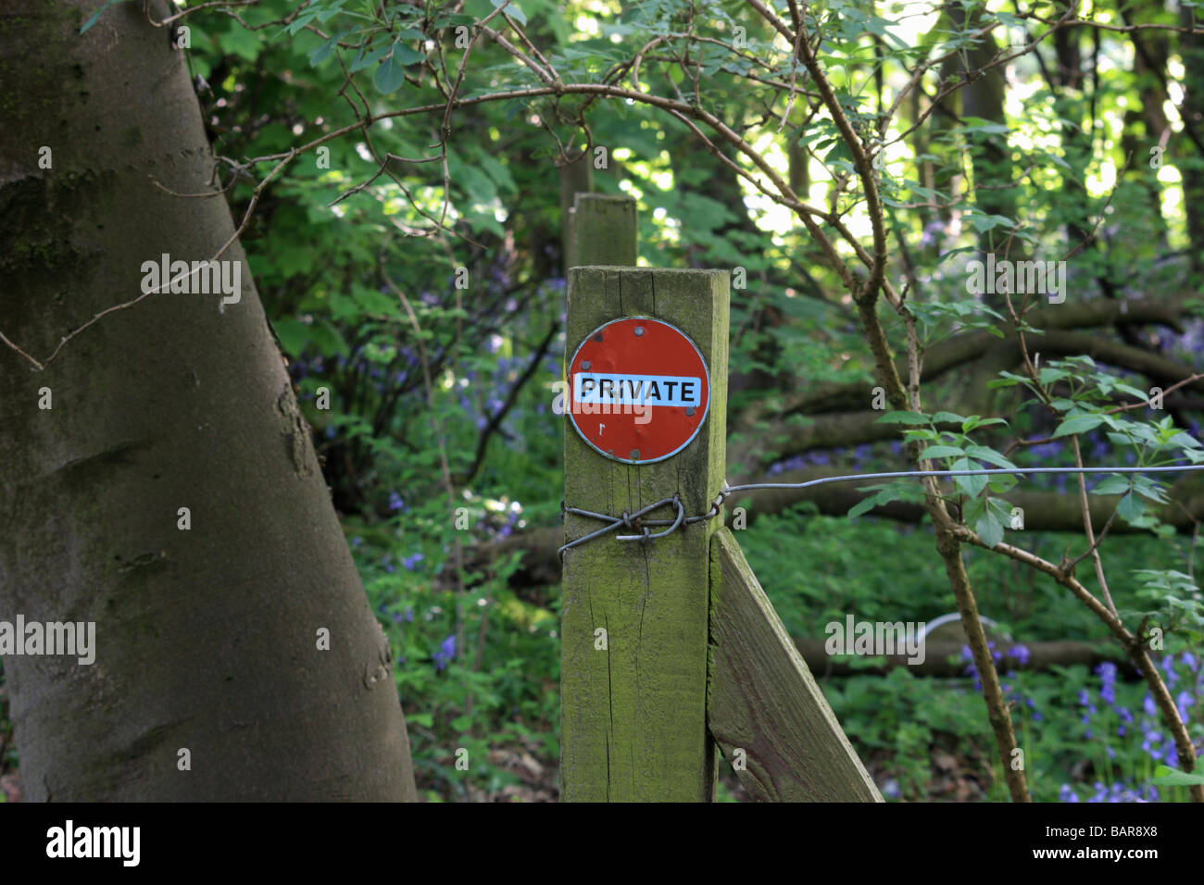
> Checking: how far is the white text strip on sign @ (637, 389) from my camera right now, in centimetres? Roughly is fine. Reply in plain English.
Measured from the camera, the white text strip on sign @ (637, 389) is 90 cm away.
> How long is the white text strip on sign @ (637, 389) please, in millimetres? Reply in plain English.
Taking its longest dimension, the white text strip on sign @ (637, 389) measures about 89 mm.
